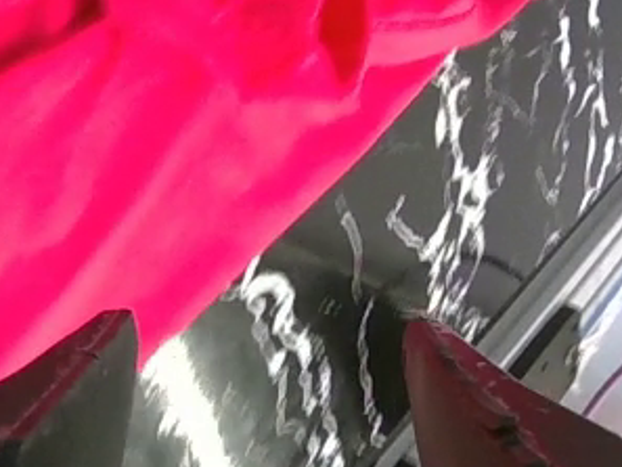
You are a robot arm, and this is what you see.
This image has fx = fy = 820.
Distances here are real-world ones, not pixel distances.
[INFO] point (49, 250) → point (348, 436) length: 20.5 centimetres.
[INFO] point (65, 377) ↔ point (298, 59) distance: 12.6 centimetres.
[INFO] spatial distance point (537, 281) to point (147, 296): 31.1 centimetres.
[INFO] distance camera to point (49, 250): 21.4 centimetres.
